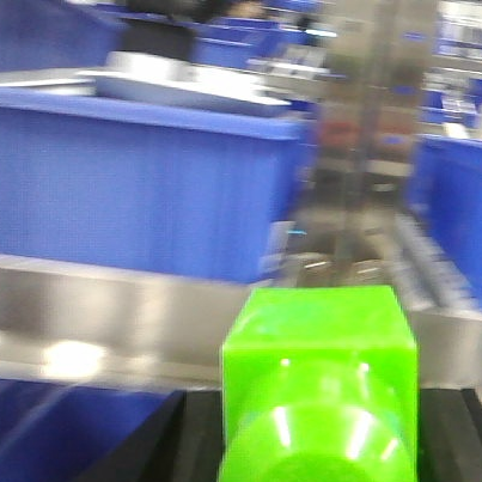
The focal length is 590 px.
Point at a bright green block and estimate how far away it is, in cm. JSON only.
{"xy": [318, 461], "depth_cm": 8.2}
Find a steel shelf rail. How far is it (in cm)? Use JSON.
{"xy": [63, 324], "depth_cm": 52.7}
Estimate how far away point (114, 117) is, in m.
0.494
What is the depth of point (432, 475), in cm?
9.1
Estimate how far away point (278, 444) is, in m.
0.083
